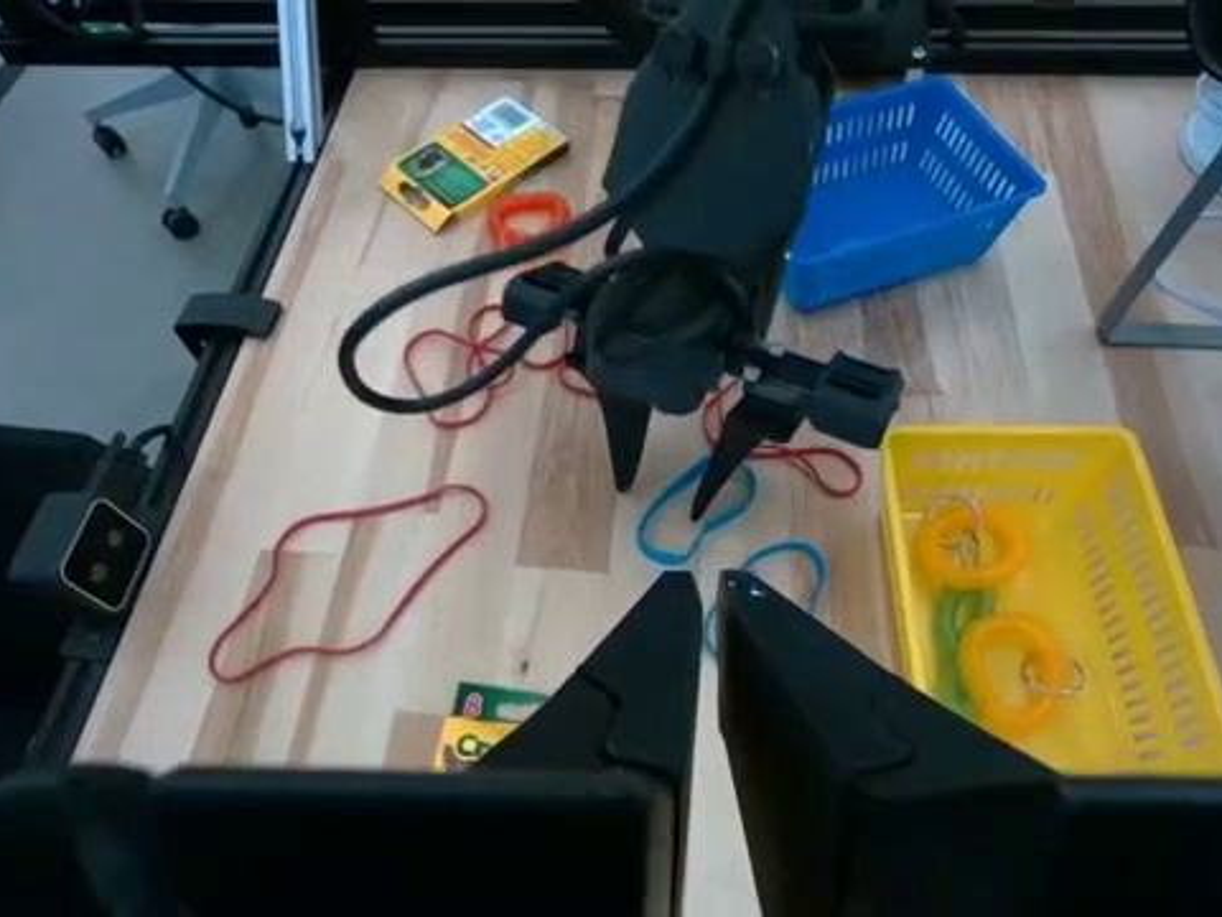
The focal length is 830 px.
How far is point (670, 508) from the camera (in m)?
0.42
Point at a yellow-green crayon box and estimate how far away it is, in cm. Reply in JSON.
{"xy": [487, 151], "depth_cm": 56.0}
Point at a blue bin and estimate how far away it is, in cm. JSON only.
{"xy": [922, 179], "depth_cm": 53.1}
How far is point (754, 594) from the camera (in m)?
0.09
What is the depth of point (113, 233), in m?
1.77
